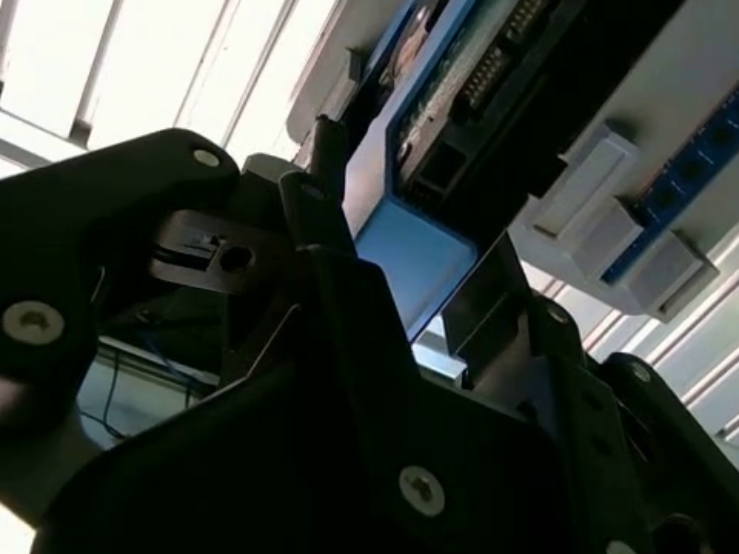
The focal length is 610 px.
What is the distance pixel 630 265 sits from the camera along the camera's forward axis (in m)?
0.268

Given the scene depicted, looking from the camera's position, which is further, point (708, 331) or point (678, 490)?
point (708, 331)

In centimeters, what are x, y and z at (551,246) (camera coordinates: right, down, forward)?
(8.5, -1.4, 28.7)

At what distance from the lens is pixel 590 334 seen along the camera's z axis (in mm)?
335

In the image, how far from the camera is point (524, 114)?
106mm

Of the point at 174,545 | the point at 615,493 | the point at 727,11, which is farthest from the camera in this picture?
the point at 727,11

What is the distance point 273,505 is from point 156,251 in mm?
51

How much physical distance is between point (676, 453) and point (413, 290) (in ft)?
0.178

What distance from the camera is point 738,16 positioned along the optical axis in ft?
0.774

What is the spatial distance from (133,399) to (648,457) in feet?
4.461

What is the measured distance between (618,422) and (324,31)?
0.200m

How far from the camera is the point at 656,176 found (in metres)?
0.272

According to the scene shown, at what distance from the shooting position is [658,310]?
0.289m

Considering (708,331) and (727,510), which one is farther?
(708,331)

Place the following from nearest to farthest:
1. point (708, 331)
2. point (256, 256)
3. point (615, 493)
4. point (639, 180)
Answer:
point (615, 493), point (256, 256), point (639, 180), point (708, 331)

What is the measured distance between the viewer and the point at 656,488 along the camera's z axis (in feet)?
0.340

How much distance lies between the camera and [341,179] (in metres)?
0.129

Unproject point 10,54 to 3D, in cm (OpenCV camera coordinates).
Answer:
(-15.3, -9.5, 24.8)

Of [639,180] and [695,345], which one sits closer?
[639,180]

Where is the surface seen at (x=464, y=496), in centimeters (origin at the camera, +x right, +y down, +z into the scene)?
(1.1, 2.5, 7.0)

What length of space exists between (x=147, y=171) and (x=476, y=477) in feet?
0.225

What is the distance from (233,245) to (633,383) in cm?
7.9

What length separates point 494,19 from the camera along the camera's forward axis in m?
0.109
